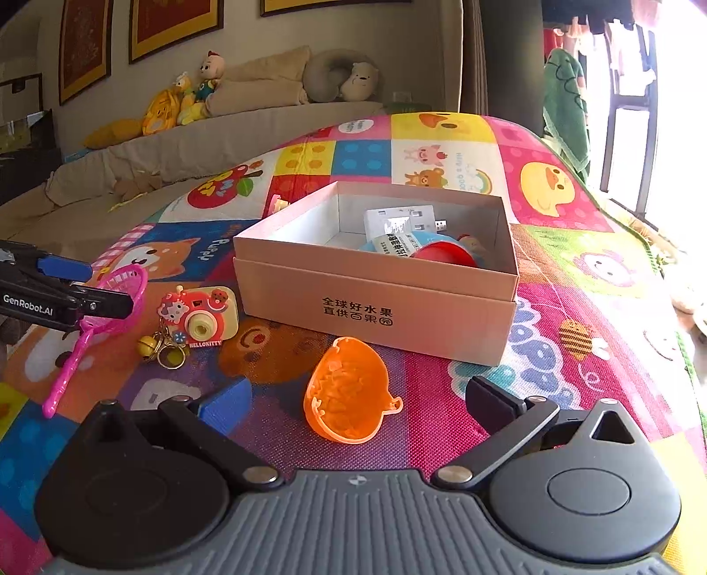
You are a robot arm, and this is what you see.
(1) In the actual world, the spot at pixel (330,173) is how far from the spot at pixel (233,66)? (Unit: inches)
Solution: Approximately 49.7in.
(2) Is the camera closer to the spot at pixel (233,66) than to the spot at pixel (371,418)?
Solution: No.
(3) What's the additional depth of the spot at pixel (240,83) compared with the spot at pixel (330,173)? (Unit: inches)
Solution: Approximately 25.2in.
